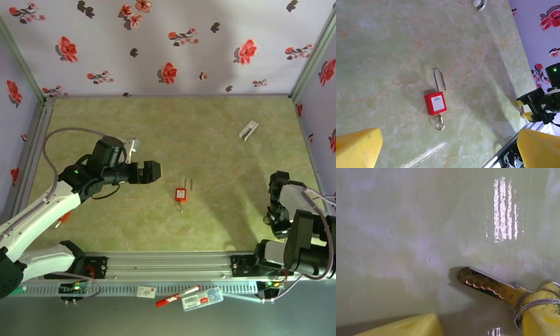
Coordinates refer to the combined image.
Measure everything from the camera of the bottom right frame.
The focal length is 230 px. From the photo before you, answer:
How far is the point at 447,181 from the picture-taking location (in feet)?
0.266

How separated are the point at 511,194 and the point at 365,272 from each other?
0.196ft

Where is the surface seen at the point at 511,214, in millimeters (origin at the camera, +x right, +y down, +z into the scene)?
(24, -14, 87)

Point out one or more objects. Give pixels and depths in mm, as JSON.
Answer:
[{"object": "green table", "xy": [399, 176], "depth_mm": 79}, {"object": "key", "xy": [486, 285], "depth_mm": 91}]

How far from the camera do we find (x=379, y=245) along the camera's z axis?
0.276 feet

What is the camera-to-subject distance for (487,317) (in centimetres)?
9.6

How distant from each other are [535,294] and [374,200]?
0.228 feet

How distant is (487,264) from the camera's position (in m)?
0.091

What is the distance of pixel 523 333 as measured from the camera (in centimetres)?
9.3

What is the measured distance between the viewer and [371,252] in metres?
0.085

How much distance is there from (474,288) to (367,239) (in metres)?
0.043

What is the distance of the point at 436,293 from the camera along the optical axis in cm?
9.1

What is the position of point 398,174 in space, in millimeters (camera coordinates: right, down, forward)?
(-17, -26, 79)

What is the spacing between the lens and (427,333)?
0.087 metres

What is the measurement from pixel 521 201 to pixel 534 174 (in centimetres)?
1.1
